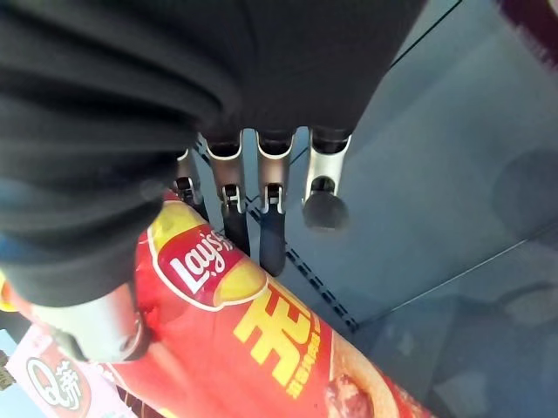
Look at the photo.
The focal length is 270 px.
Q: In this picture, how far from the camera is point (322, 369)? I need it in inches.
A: 4 in
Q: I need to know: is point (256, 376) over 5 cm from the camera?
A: Yes
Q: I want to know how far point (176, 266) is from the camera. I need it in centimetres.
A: 9 cm
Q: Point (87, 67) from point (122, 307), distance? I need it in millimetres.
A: 53 mm
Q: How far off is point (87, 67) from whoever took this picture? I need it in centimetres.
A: 4 cm
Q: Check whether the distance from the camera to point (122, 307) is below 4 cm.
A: No
